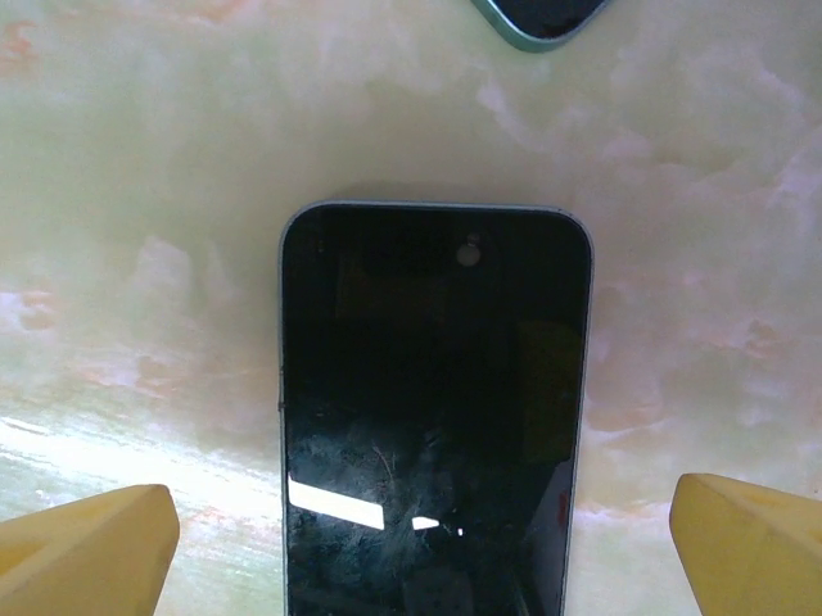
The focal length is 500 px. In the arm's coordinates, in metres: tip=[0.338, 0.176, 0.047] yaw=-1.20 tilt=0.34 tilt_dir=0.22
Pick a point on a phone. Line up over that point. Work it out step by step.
Phone: pixel (434, 424)
Going straight down, the gripper lands at: (416, 447)
Gap right in the picture: about 0.004 m
Gap up in the picture: about 0.006 m
Picture right, in the arm's axes = (cos(yaw), sin(yaw)) = (cos(-1.20), sin(-1.20)) = (0.362, -0.932)
Picture up, in the arm's axes = (-sin(yaw), cos(yaw)) = (0.932, 0.362)
Move = gap right * picture right + gap up * picture up = 0.004 * (0.362, -0.932) + 0.006 * (0.932, 0.362) = (0.007, -0.002) m
New position = tip + move = (0.338, 0.176) + (0.007, -0.002) = (0.345, 0.174) m
Distance to move = sqrt(0.007^2 + (-0.002)^2) = 0.007 m
Already lined up (within 0.02 m)? 0.007 < 0.02, so yes
